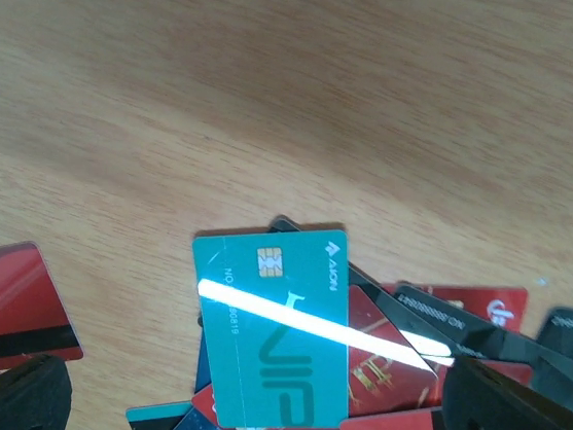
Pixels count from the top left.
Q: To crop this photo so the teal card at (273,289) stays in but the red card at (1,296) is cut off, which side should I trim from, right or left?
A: Left
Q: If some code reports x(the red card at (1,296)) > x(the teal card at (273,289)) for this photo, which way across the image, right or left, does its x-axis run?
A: Left
